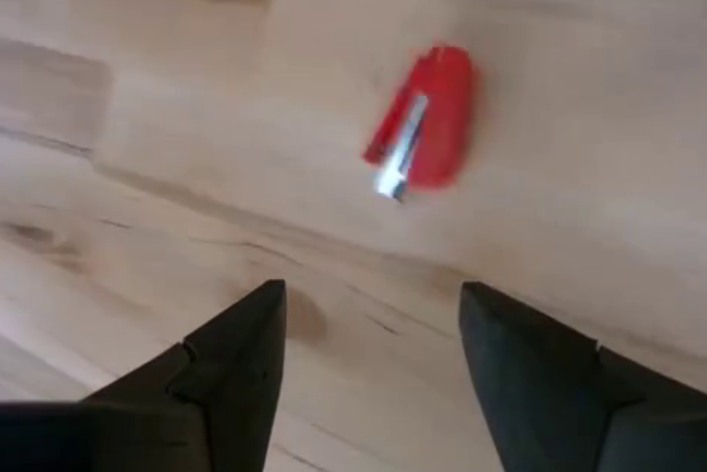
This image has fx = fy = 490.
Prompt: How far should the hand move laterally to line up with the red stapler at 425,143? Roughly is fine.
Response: Right 14 mm.

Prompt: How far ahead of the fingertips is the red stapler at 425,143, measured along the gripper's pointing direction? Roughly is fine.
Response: 44 mm.

